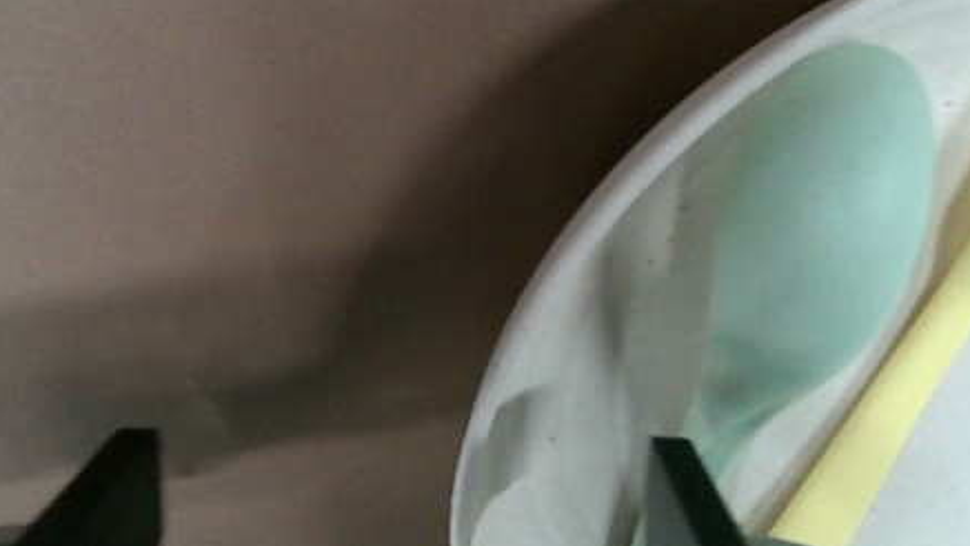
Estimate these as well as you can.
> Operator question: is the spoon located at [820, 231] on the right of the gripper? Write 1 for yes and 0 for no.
1
